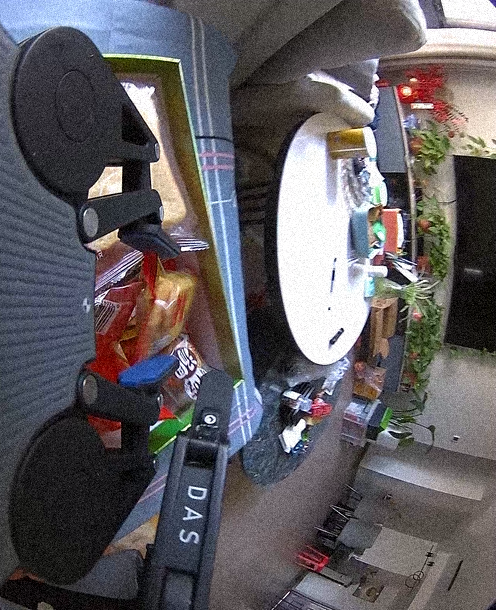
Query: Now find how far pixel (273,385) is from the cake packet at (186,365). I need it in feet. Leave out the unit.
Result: 1.9
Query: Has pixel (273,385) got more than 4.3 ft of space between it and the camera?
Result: No
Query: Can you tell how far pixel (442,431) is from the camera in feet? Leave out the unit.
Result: 7.7
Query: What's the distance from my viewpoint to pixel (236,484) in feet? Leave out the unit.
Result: 4.6
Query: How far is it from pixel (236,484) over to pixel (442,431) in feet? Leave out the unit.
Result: 8.2
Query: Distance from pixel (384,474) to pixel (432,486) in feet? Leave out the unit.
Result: 2.6
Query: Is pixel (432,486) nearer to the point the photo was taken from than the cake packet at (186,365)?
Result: No
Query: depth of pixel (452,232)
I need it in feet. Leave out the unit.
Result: 5.5
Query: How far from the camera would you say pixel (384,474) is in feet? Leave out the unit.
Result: 10.4
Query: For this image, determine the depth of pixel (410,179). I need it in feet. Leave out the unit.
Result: 5.3
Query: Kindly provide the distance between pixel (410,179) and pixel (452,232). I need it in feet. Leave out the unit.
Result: 1.8
